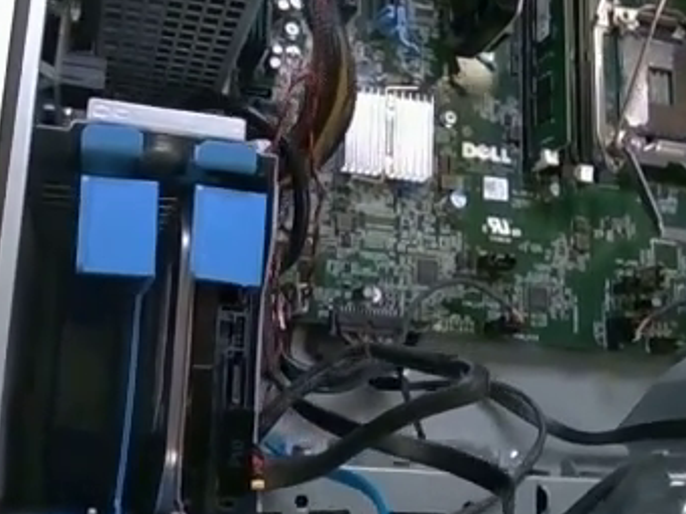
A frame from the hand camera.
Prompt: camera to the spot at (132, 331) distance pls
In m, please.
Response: 0.226

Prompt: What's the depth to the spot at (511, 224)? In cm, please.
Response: 40.7

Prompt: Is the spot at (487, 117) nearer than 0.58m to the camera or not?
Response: Yes

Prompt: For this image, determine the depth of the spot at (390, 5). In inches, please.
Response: 15.5

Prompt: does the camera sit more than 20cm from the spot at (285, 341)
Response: Yes

